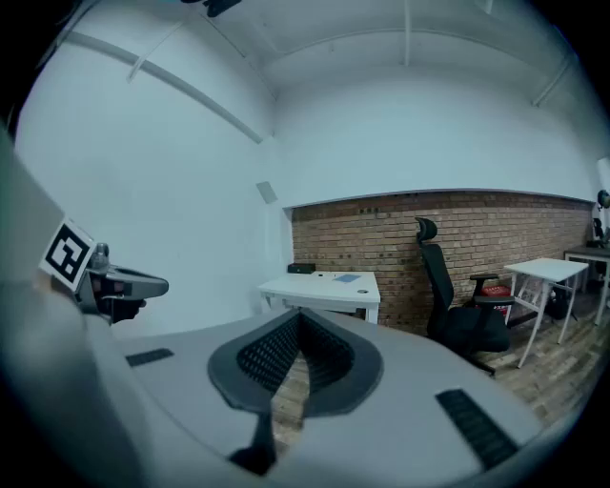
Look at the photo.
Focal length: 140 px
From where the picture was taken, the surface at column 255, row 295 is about 122 centimetres away.
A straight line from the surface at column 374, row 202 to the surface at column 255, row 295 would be 138 centimetres long.
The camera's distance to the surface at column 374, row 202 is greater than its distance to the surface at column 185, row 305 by 57 centimetres.
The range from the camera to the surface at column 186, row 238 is 72 centimetres.
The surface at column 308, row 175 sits 131 centimetres from the camera.
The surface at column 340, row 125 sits 116 centimetres from the camera.
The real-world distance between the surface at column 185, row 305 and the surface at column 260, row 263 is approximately 74 centimetres.
